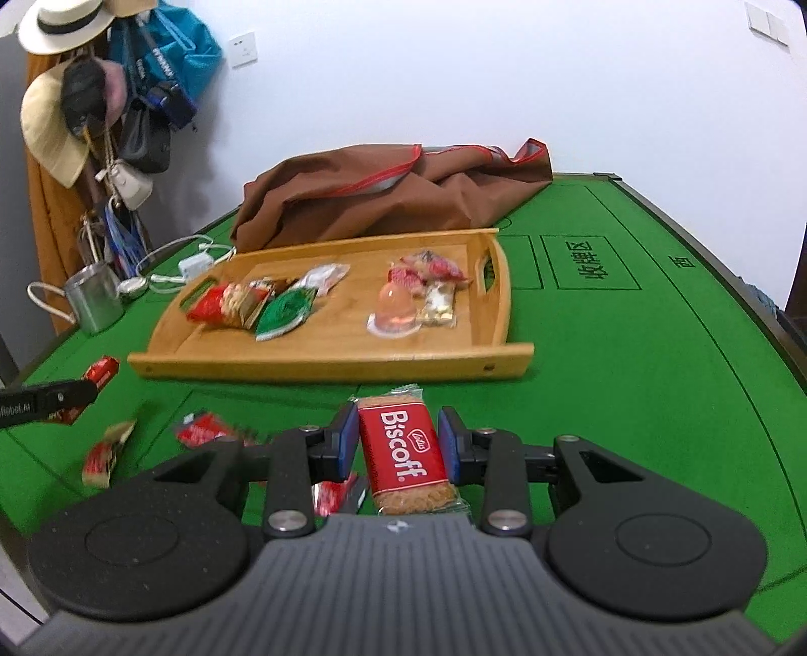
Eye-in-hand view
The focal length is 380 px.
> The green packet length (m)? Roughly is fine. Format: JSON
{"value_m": 0.07}
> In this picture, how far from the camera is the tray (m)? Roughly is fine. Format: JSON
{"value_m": 0.30}
